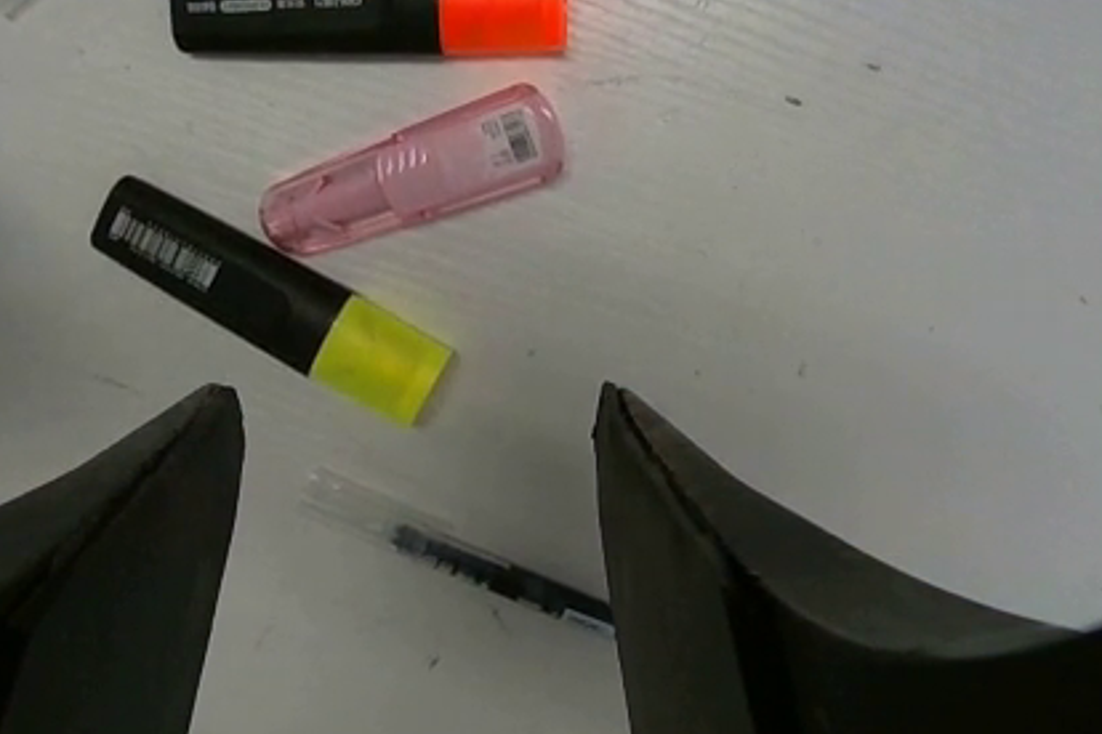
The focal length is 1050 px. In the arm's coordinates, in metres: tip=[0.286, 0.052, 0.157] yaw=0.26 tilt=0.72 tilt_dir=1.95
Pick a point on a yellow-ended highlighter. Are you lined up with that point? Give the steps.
Yellow-ended highlighter: at (339, 339)
Where the gripper would land if it went straight down: (492, 264)
Gap right in the picture: about -0.041 m
Gap up in the picture: about -0.019 m
Picture right, in the arm's axes = (cos(yaw), sin(yaw)) = (cos(0.26), sin(0.26)) = (0.966, 0.257)
Picture up, in the arm's axes = (-sin(yaw), cos(yaw)) = (-0.257, 0.966)
Move = gap right * picture right + gap up * picture up = -0.041 * (0.966, 0.257) + (-0.019) * (-0.257, 0.966) = (-0.035, -0.029) m
Target = tip + move = (0.286, 0.052) + (-0.035, -0.029) = (0.251, 0.023) m
Distance to move = sqrt((-0.035)^2 + (-0.029)^2) = 0.045 m
Lined up (within 0.02 m)? 0.045 >= 0.02, so no
